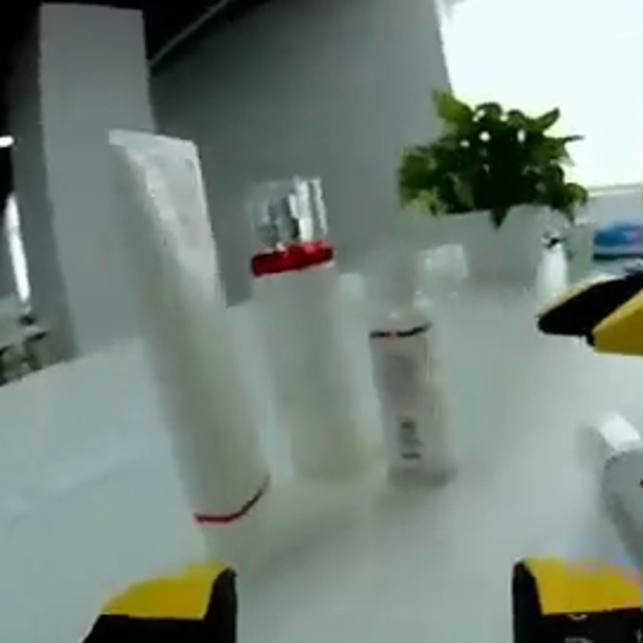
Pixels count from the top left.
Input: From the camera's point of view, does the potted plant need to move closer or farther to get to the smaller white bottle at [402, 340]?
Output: closer
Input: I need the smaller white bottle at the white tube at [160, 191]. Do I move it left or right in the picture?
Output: left
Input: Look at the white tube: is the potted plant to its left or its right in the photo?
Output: right
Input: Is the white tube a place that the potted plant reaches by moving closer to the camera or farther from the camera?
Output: closer
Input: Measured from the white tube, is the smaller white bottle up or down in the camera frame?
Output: down
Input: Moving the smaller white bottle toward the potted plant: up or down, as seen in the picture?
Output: up
